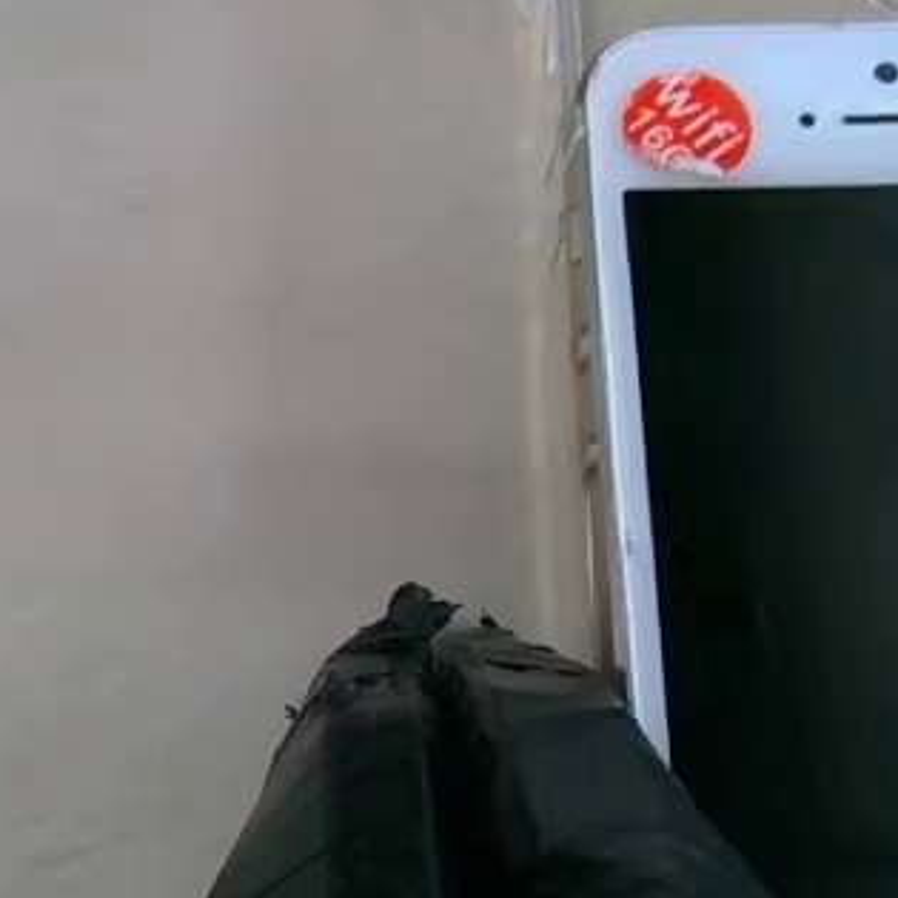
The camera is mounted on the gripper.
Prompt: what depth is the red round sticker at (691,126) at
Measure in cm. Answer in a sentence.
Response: From the lens, the red round sticker at (691,126) is about 10.4 cm away.

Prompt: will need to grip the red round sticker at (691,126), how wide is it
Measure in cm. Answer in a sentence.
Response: Side to side, the width of the red round sticker at (691,126) is about 1.2 cm.

